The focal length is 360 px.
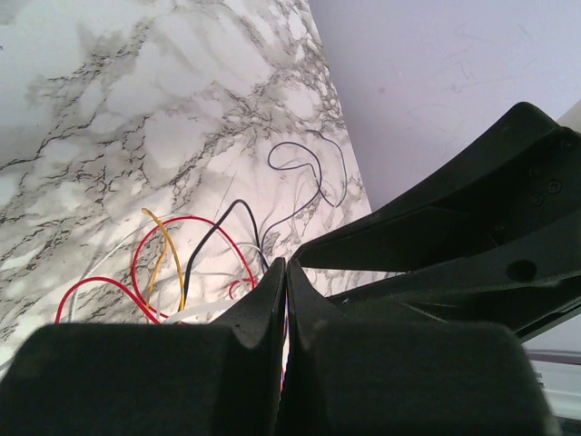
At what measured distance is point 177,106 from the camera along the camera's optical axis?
29.2 cm

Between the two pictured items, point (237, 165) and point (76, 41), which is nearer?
point (76, 41)

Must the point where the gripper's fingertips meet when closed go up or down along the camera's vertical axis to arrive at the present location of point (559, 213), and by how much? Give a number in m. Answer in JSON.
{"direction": "up", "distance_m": 0.020}

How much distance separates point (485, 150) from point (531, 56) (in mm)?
523

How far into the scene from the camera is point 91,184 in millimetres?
220

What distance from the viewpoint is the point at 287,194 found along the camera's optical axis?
41.7 centimetres

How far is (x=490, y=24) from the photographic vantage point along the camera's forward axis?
0.54 metres

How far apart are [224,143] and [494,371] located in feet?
1.07

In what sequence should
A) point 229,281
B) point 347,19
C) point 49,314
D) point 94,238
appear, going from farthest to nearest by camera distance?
1. point 347,19
2. point 229,281
3. point 94,238
4. point 49,314

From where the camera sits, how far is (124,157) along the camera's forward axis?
24.3cm

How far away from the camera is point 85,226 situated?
213 mm

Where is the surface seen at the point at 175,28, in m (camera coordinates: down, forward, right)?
(-0.164, 0.303, -0.098)

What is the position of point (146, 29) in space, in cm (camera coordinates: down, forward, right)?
(-14.8, 27.6, -11.2)

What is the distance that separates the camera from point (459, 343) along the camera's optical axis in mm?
33

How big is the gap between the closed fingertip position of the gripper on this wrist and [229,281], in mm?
172

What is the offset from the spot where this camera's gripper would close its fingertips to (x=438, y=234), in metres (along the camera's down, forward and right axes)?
(-0.010, 0.020, 0.078)

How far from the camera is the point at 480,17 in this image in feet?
1.78

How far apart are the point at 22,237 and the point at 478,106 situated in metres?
0.64

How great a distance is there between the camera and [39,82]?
0.20 meters

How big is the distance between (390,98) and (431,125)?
0.09 m

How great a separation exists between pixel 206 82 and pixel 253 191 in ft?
0.37

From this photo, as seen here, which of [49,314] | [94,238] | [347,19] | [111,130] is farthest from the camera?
[347,19]

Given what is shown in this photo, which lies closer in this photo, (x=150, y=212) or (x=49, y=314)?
(x=49, y=314)

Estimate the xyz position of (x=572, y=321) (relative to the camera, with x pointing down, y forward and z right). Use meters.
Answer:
(0.192, 0.664, 0.532)

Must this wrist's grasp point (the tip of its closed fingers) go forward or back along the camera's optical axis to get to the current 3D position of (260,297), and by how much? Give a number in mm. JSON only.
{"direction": "back", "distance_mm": 51}

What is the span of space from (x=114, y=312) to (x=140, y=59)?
7.25 inches

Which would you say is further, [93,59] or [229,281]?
[229,281]
